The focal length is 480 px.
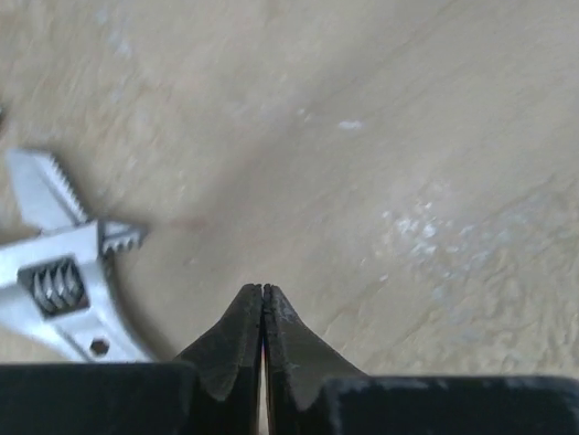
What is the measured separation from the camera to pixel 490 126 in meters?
0.190

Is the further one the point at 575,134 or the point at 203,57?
the point at 575,134

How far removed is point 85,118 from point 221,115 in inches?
1.96

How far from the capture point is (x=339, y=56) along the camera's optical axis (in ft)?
0.590

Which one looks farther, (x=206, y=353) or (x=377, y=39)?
(x=377, y=39)

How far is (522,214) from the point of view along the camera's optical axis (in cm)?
19.7

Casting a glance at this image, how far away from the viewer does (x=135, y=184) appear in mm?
178

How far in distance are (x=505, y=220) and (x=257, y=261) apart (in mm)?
101

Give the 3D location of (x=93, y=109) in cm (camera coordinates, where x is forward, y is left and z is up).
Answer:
(17.2, 7.2, 3.9)

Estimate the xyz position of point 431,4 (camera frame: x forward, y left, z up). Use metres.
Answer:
(0.181, -0.053, 0.080)

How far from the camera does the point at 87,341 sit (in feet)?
0.583

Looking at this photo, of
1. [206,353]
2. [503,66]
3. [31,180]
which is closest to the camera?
[206,353]

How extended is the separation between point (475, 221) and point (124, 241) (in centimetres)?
13.7

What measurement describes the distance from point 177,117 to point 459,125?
0.356 feet

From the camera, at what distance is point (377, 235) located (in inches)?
7.52

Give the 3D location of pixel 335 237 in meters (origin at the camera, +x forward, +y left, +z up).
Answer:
(0.189, -0.018, -0.008)

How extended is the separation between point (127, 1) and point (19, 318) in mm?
122

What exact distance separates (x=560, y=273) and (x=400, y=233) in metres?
0.071

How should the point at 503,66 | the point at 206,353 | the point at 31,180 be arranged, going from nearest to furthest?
the point at 206,353 < the point at 31,180 < the point at 503,66

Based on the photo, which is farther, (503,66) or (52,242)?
(503,66)

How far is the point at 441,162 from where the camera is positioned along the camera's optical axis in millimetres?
190

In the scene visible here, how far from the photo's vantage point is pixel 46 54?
0.550 ft

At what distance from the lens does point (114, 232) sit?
173 mm
